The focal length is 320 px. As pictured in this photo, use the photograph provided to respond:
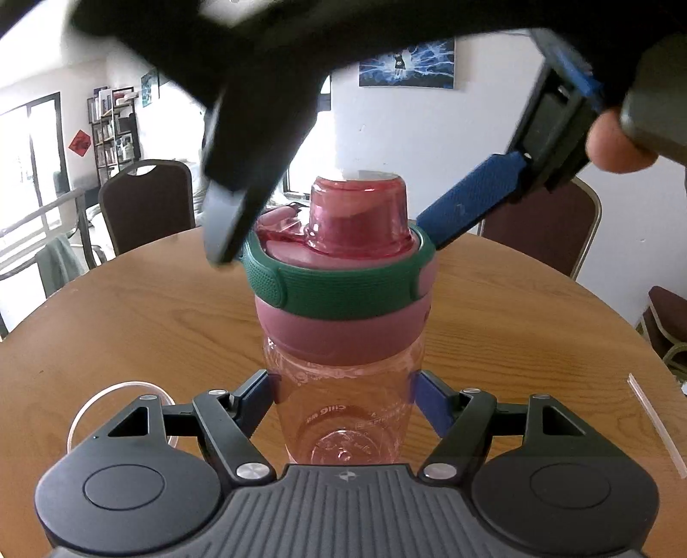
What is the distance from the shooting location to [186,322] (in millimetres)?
360

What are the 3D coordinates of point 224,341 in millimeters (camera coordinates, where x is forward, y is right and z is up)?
(333, -139, -40)

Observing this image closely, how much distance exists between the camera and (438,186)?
148.8 cm

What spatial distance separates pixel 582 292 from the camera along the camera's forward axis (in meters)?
0.437

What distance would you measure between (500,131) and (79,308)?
5.160 feet

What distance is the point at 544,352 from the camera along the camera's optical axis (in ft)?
1.046

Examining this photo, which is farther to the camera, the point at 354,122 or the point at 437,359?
the point at 354,122

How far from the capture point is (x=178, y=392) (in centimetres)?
26.5

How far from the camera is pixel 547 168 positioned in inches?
3.89

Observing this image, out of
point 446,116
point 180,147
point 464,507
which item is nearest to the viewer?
point 464,507

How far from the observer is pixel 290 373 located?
0.125m

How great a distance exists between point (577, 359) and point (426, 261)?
0.320 metres

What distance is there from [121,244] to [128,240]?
0.035m

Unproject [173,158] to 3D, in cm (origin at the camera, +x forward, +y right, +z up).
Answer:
(275.5, -187.0, 154.6)

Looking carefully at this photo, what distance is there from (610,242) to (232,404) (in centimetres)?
161.5

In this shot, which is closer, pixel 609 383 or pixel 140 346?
pixel 609 383

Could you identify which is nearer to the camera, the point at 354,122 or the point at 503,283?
the point at 503,283

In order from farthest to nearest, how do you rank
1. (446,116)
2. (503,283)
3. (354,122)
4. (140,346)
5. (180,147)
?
(180,147) > (354,122) > (446,116) > (503,283) > (140,346)

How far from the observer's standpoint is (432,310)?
390mm

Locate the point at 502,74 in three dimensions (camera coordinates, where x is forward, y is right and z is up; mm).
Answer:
(1031, 661, 1015)

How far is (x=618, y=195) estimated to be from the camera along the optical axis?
986 millimetres

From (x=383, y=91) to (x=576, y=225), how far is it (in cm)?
116.5

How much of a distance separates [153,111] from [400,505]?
4.138 meters
